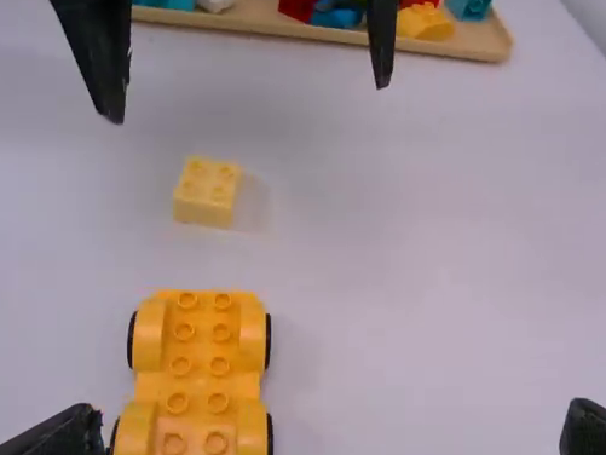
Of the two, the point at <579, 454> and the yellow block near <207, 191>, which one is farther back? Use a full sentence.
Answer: Looking at the point at <579, 454> and the yellow block near <207, 191>, the one further back is the yellow block near <207, 191>.
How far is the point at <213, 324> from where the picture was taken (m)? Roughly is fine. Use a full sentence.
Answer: In this image, the depth of the point at <213, 324> is roughly 0.21 meters.
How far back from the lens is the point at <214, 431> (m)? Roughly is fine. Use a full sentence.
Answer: The range from the camera to the point at <214, 431> is 0.18 meters.
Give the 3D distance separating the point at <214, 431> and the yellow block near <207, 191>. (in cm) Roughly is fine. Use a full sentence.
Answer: The 3D distance between the point at <214, 431> and the yellow block near <207, 191> comes to 13 centimeters.
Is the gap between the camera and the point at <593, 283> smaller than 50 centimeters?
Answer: yes
